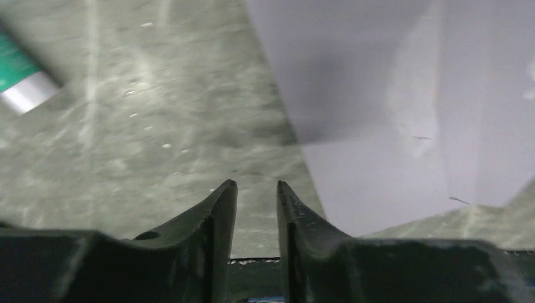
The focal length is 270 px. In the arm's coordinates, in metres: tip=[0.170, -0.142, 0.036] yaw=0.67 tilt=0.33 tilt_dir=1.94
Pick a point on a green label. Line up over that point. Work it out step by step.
Green label: pixel (17, 66)
Spot straight below the gripper: (252, 154)
Offset right in the image ≈ -0.106 m
Offset up in the image ≈ 0.062 m
Image right, in the arm's axes = (cos(yaw), sin(yaw)) = (cos(0.67), sin(0.67)) = (0.784, 0.621)
Image up, in the arm's axes = (-sin(yaw), cos(yaw)) = (-0.621, 0.784)
Move = offset right × image right + offset up × image up = -0.106 × (0.784, 0.621) + 0.062 × (-0.621, 0.784) = (-0.122, -0.017) m
New position = tip + move = (0.170, -0.142) + (-0.122, -0.017) = (0.048, -0.159) m
Length of the move = √((-0.122)² + (-0.017)²) = 0.123 m
Lined up before the move (within 0.02 m)? 0.123 ≥ 0.02, so no
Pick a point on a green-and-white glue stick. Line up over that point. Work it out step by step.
Green-and-white glue stick: pixel (28, 88)
Spot straight below the gripper: (252, 154)
Offset right in the image ≈ -0.104 m
Offset up in the image ≈ 0.052 m
Image right, in the arm's axes = (cos(yaw), sin(yaw)) = (cos(0.67), sin(0.67)) = (0.784, 0.621)
Image up, in the arm's axes = (-sin(yaw), cos(yaw)) = (-0.621, 0.784)
Move = offset right × image right + offset up × image up = -0.104 × (0.784, 0.621) + 0.052 × (-0.621, 0.784) = (-0.114, -0.024) m
New position = tip + move = (0.170, -0.142) + (-0.114, -0.024) = (0.056, -0.166) m
Length of the move = √((-0.114)² + (-0.024)²) = 0.116 m
Lined up before the move (within 0.02 m)? 0.116 ≥ 0.02, so no
